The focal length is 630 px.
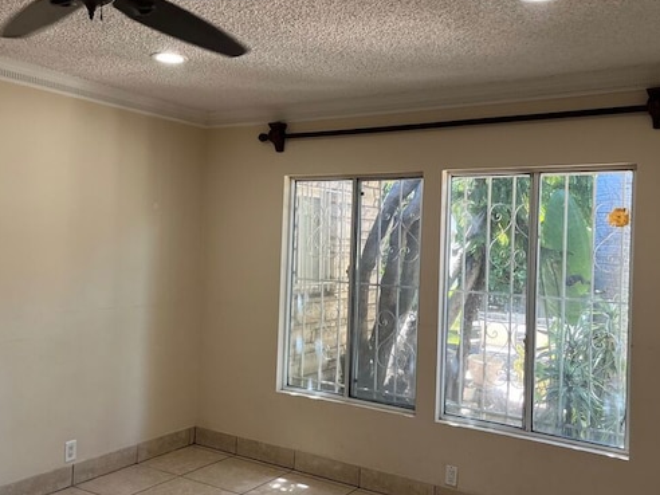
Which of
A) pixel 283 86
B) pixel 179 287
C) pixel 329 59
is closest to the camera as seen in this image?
pixel 329 59

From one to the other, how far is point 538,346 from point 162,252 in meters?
2.52

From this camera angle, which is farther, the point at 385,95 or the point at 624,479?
the point at 385,95

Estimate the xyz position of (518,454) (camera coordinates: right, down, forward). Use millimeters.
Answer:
(1018, 1117, 3439)

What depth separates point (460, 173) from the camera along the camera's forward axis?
371cm

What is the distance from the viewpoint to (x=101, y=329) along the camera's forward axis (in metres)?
3.94

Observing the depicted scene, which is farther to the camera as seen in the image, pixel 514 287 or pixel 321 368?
pixel 321 368

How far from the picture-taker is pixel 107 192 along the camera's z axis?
3957 millimetres

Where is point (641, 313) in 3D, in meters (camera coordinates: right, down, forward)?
(1.54, 0.32, 3.16)

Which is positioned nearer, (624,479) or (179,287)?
(624,479)

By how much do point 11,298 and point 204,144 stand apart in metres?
1.83

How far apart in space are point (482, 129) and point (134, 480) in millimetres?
2979

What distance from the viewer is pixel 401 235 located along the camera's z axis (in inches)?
156

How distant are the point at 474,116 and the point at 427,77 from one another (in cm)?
40

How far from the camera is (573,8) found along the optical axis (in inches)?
94.1

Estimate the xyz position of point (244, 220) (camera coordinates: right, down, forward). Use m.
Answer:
(-0.61, -0.19, 4.49)

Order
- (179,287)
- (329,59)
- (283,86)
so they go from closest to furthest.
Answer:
(329,59) < (283,86) < (179,287)

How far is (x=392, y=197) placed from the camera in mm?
3995

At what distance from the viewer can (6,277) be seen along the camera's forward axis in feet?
11.1

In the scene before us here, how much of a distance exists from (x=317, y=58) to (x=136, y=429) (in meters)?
2.71

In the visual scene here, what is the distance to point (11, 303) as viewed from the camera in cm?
342

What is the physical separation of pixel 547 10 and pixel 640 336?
1.69 metres

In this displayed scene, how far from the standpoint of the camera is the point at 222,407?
4549mm
